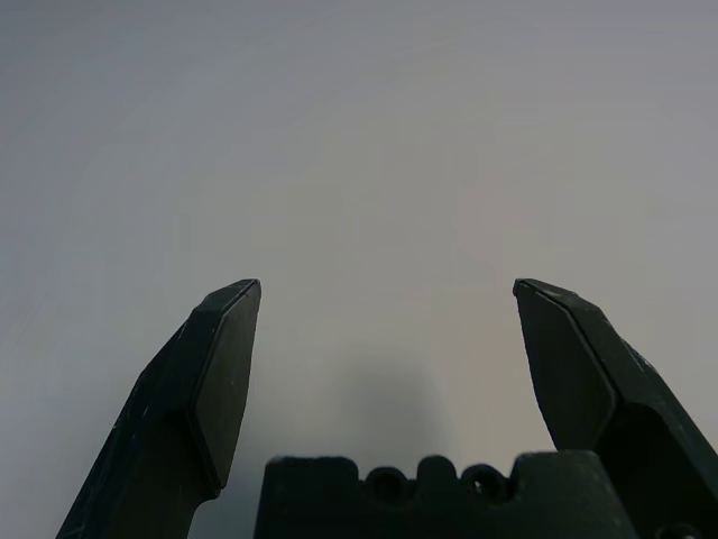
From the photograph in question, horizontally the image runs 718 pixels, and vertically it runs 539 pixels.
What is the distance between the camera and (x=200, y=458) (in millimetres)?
79

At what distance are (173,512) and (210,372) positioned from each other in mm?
24

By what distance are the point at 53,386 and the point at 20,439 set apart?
2.5 cm

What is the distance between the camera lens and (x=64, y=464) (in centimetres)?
17.9

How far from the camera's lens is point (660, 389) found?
0.258ft

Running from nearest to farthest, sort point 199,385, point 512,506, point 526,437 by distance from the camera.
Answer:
1. point 512,506
2. point 199,385
3. point 526,437

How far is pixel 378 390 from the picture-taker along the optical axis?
0.187 m

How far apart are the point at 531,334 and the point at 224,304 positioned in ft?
0.256

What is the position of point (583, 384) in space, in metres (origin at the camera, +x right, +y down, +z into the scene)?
(0.047, 0.023, 0.088)

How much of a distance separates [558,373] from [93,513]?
0.092m

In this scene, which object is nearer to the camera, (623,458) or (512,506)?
(512,506)

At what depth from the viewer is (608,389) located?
80 mm

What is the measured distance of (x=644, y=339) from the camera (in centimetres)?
19.0

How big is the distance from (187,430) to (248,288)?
4.5 centimetres

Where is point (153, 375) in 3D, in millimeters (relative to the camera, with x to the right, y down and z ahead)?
(-36, 19, 80)

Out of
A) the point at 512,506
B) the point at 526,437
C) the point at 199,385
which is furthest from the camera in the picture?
the point at 526,437

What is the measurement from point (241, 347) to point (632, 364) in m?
0.083

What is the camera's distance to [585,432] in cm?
8.7

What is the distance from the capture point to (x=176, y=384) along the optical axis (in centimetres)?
7.7

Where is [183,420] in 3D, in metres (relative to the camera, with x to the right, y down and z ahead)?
(-0.028, 0.025, 0.073)

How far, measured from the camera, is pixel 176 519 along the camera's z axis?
0.073m

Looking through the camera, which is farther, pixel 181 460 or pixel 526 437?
pixel 526 437
